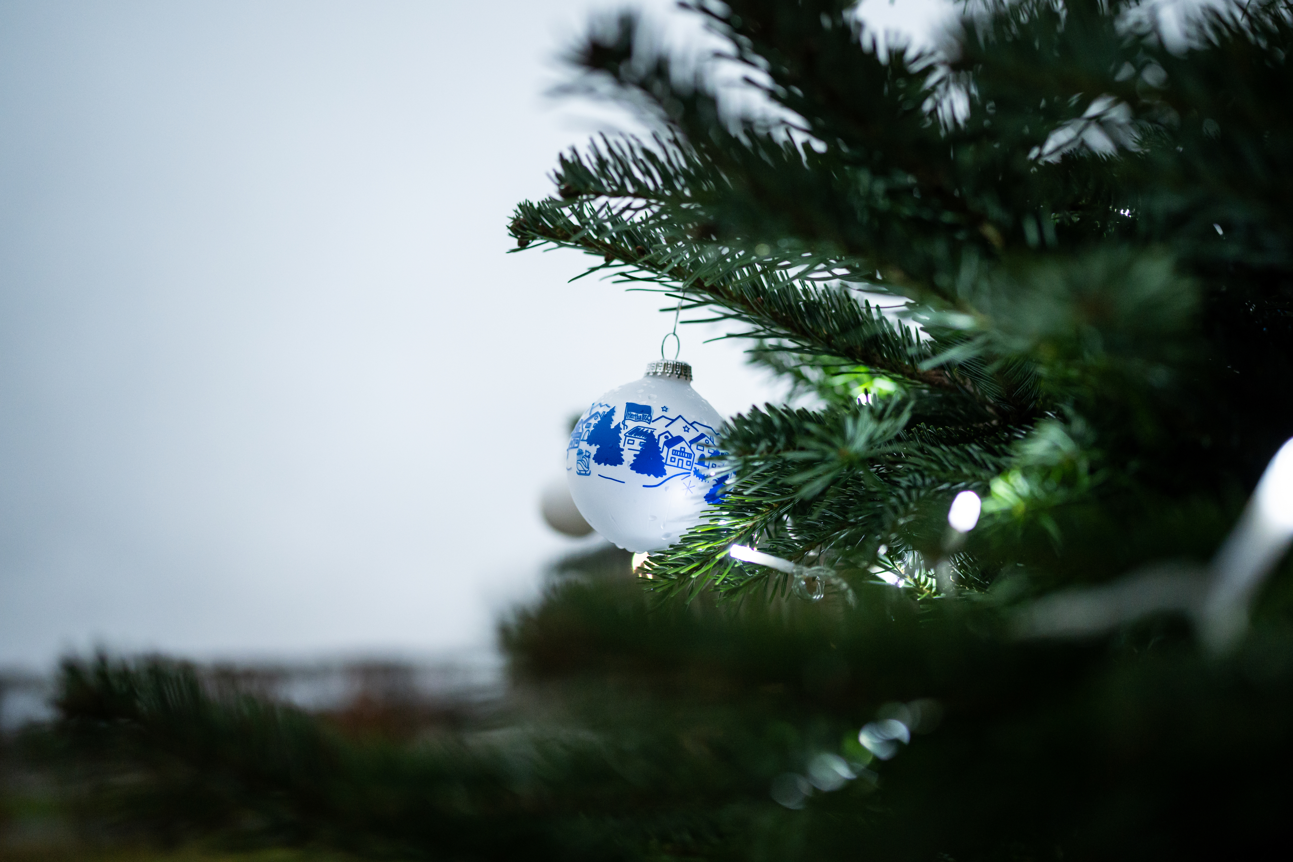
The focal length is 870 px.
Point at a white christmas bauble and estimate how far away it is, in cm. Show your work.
Pixel: (646, 460)
Edge pixels: (621, 546), (674, 361)
Apparent size = sqrt((674 - 621)^2 + (546 - 361)^2) = 192 px
Real size: about 7.6 cm
Depth = focal length * real size / apparent size = 870 * 7.6 / 192 = 34.4 cm
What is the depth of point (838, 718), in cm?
15.2
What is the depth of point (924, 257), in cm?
18.7
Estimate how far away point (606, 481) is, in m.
0.34
